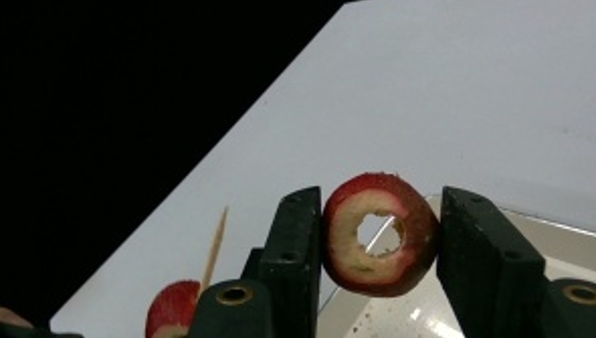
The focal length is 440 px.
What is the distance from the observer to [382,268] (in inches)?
3.18

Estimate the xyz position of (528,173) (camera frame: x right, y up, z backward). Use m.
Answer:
(0.120, -0.002, -0.218)

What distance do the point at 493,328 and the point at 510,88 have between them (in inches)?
9.55

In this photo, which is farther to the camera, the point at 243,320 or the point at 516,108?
the point at 516,108

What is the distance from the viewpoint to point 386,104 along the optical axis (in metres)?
0.357

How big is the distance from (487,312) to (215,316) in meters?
0.044

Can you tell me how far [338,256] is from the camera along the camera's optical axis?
0.270 ft

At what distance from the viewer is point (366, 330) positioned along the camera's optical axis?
214mm

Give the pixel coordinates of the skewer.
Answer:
(217, 243)

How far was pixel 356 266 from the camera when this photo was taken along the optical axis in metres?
0.081

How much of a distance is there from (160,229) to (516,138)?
0.365m

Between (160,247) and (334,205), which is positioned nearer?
(334,205)

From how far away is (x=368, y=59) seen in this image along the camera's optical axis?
1.437 ft

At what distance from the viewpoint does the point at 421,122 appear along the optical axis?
1.013ft

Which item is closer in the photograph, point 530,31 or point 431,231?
point 431,231

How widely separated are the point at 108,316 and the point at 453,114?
13.80 inches

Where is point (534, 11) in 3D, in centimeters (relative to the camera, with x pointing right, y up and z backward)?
(17.3, 11.6, -31.2)

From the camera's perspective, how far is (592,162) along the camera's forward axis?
0.648 ft
